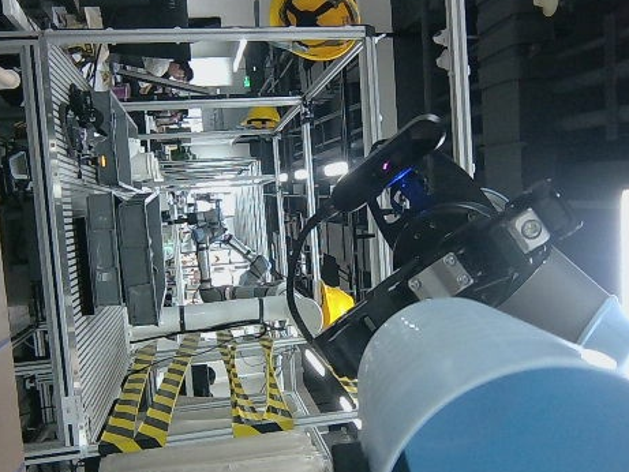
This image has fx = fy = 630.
Depth-wise, the spot at (x=524, y=263) or the spot at (x=480, y=450): which comes first? Tell me briefly. Answer: The spot at (x=480, y=450), by the look of it.
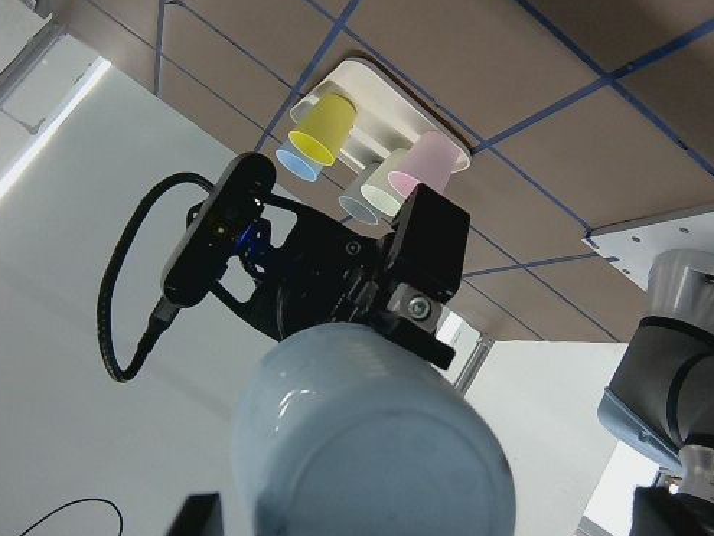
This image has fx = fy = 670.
Depth-wise, the spot at (x=672, y=294) or the spot at (x=269, y=251): which comes first? Tell me briefly. Answer: The spot at (x=269, y=251), by the look of it.
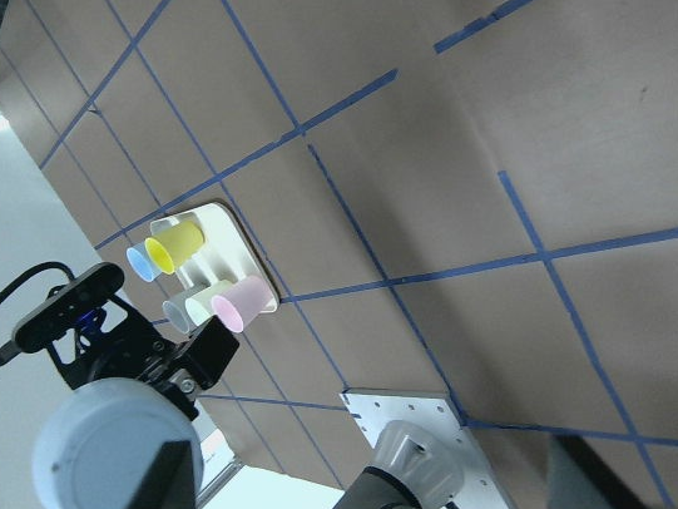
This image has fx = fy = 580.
Depth-wise, the spot at (x=542, y=94) or the spot at (x=271, y=485): which comes first? Tell me briefly. Answer: The spot at (x=542, y=94), by the look of it.
